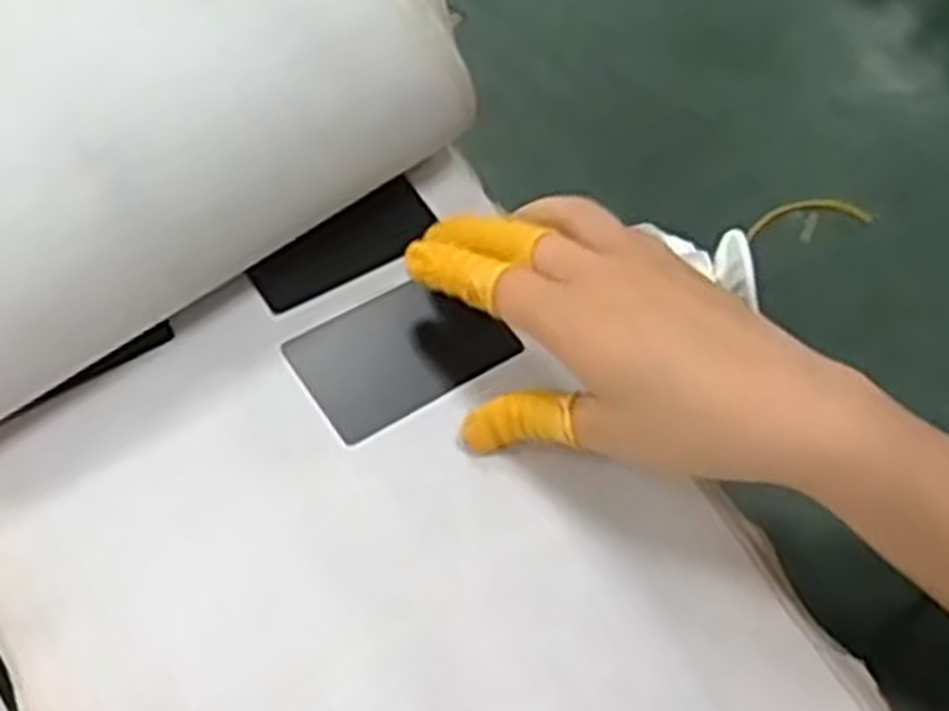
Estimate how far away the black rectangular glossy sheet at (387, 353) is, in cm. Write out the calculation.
Opposite edges: (328, 420), (504, 324)
Physical size ~ 8.2 cm
Size in the image = sqrt((504 - 328)**2 + (420 - 324)**2) = 200 px
Focal length ~ 1080 px
Depth = focal length * physical size / size in the image = 1080 * 8.2 / 200 = 44.3 cm
